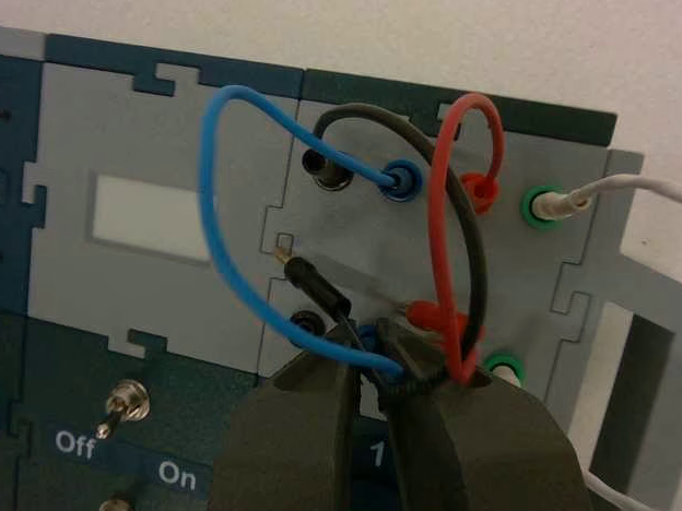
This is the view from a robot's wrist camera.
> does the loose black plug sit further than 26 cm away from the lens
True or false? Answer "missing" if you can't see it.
False
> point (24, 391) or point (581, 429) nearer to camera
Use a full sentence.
Of point (581, 429) and point (24, 391), the one nearer the lens is point (24, 391).
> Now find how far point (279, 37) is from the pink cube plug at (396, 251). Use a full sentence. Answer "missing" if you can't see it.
missing
